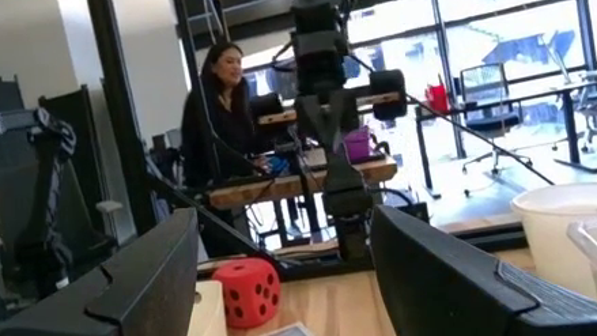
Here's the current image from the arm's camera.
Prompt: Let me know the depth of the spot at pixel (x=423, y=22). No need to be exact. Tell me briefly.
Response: Close to 4.7 m.

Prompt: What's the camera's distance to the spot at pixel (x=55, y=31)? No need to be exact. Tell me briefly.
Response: Roughly 3.9 m from the viewpoint.

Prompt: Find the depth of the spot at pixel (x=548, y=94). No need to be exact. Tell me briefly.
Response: Roughly 4.6 m from the viewpoint.

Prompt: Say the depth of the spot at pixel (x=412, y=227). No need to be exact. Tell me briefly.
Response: Around 0.1 m.

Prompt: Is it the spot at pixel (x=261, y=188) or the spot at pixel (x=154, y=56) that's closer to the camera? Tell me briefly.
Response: The spot at pixel (x=261, y=188) is closer to the camera.

